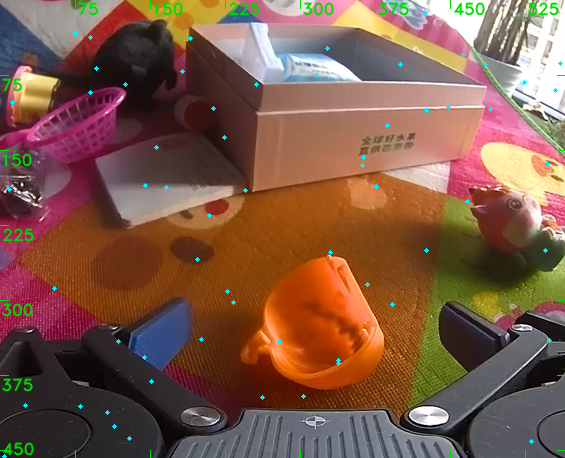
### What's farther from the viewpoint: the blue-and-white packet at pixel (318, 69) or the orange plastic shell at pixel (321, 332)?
the blue-and-white packet

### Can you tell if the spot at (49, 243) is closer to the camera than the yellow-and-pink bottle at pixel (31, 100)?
yes

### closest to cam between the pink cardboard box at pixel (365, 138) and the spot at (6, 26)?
the pink cardboard box at pixel (365, 138)

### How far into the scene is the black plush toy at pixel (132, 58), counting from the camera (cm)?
29.2 centimetres

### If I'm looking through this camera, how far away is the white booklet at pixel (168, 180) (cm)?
23.0 centimetres

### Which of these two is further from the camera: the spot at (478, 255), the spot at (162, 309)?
the spot at (478, 255)

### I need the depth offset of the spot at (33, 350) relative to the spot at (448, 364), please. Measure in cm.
-7.3 centimetres

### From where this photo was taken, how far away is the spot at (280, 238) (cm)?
20.9 centimetres

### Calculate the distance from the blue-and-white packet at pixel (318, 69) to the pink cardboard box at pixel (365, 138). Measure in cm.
10.4 centimetres

